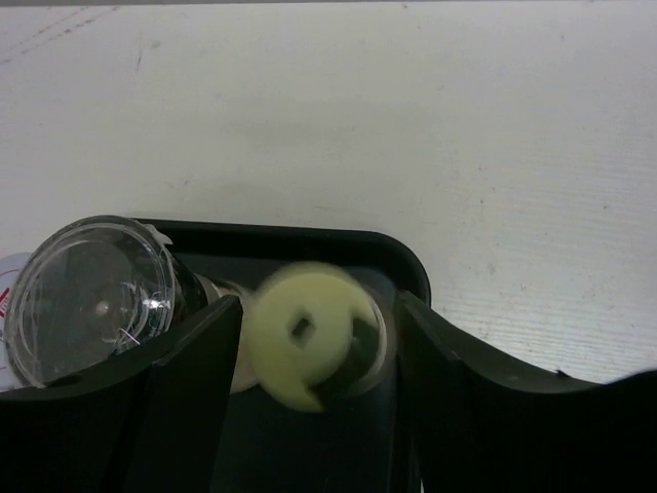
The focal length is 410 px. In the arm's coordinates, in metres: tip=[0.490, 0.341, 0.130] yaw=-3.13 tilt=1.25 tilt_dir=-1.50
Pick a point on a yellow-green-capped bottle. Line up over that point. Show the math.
Yellow-green-capped bottle: at (307, 335)
Where the gripper would land: (316, 302)
Gap right in the picture ~ -0.002 m
Gap up in the picture ~ -0.013 m
Picture right, in the arm's axes = (cos(yaw), sin(yaw)) = (cos(-3.13), sin(-3.13)) = (-1.000, -0.012)
Picture up, in the arm's axes = (-sin(yaw), cos(yaw)) = (0.012, -1.000)
Move = gap right * picture right + gap up * picture up = -0.002 * (-1.000, -0.012) + (-0.013) * (0.012, -1.000) = (0.002, 0.013) m
New position = tip + move = (0.490, 0.341) + (0.002, 0.013) = (0.492, 0.354) m
Distance to move = sqrt(0.002**2 + 0.013**2) = 0.013 m
Lined up before the move (within 0.02 m)? 0.013 < 0.02, so yes
